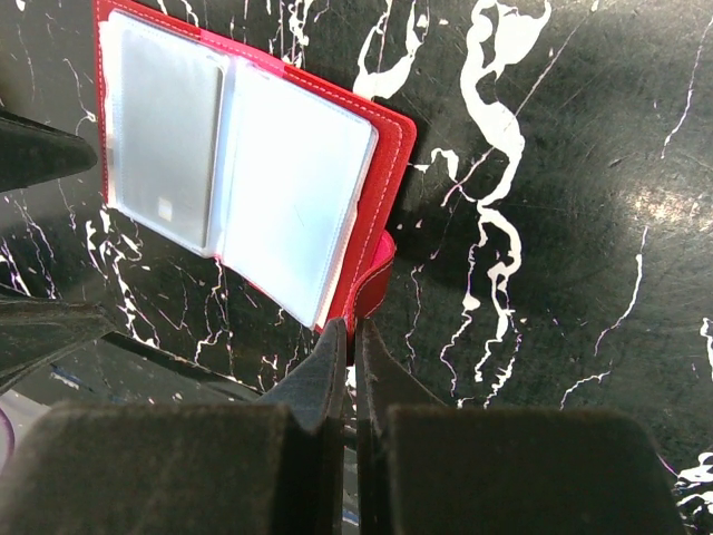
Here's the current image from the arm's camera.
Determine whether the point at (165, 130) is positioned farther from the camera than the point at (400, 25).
yes
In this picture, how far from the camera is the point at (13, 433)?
The range from the camera to the point at (13, 433) is 18.8 inches.
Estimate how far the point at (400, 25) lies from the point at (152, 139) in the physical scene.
The estimated distance from the point at (400, 25) to the point at (152, 139) is 4.8 inches.
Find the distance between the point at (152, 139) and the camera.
The distance from the camera to the point at (152, 139) is 7.7 inches.
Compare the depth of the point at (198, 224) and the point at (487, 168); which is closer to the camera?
Comparing the point at (198, 224) and the point at (487, 168), the smaller distance from the camera belongs to the point at (487, 168).
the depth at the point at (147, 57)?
The camera is separated from the point at (147, 57) by 7.1 inches.
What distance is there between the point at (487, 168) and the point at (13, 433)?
Taking depth into account, the point at (487, 168) and the point at (13, 433) are 22.6 inches apart.
